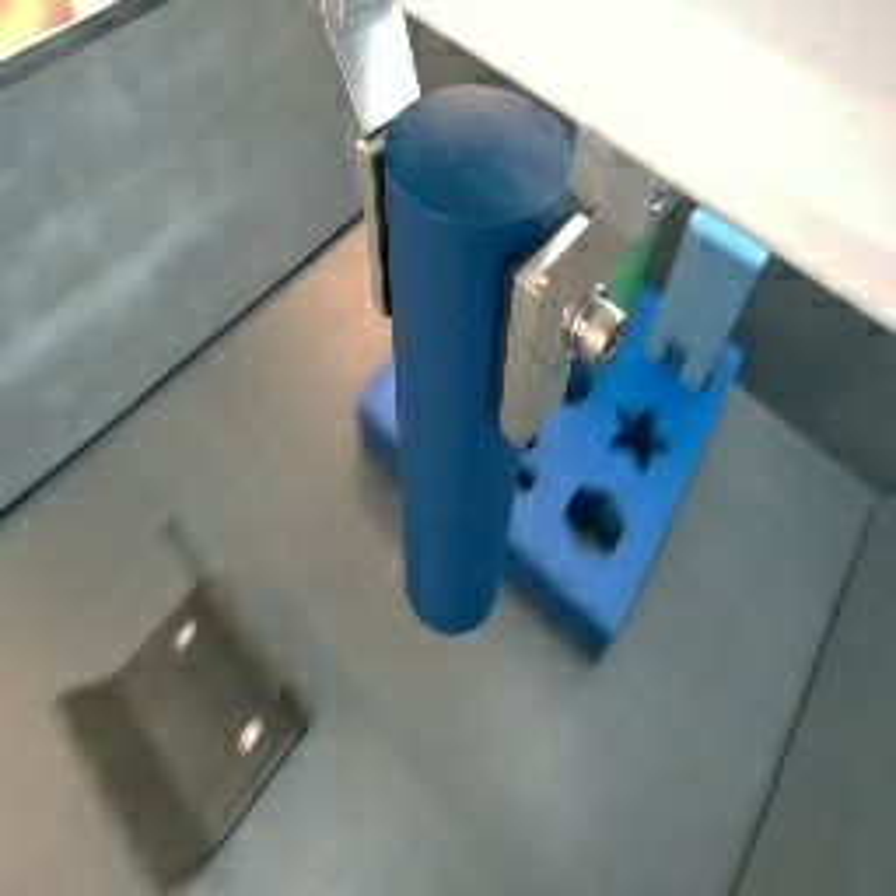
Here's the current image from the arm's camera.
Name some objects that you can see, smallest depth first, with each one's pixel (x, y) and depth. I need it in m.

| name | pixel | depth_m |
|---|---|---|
| metal bracket | [558, 309] | 0.110 |
| metal bracket | [180, 743] | 0.361 |
| light blue block | [715, 271] | 0.373 |
| blue shape sorter board | [603, 481] | 0.400 |
| green block | [624, 281] | 0.423 |

